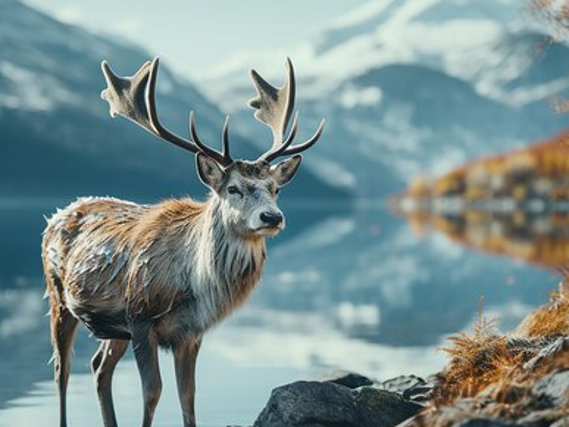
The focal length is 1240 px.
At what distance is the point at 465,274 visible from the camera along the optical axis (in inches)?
2213

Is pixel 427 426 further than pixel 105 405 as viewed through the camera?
No

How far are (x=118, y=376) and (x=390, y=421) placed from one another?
9.57m

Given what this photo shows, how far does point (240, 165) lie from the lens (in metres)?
15.7

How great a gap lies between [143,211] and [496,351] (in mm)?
5451

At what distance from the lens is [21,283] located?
5124 centimetres

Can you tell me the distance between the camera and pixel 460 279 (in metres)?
54.0

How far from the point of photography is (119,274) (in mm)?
16937

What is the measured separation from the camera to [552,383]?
12.8 metres

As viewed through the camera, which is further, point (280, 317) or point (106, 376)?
point (280, 317)

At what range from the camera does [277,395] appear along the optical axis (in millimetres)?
15758

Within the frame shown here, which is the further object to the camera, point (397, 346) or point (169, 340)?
point (397, 346)

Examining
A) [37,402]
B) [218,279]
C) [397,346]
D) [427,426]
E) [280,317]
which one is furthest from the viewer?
[280,317]

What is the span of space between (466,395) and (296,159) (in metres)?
3.74

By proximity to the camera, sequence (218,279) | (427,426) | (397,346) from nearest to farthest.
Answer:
(427,426)
(218,279)
(397,346)

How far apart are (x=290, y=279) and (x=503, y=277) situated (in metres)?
9.42

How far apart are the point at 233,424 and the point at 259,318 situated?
62.1 ft

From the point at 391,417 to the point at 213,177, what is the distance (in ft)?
12.7

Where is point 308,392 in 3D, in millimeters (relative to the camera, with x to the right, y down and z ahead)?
(298, 2269, 15784)

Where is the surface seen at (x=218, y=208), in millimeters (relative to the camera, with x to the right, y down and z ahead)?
(-853, -67, 16011)

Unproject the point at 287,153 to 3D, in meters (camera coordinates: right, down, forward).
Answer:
(0.04, -0.82, 17.19)

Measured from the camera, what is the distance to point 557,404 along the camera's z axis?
1243 centimetres

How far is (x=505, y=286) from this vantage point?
48659 mm
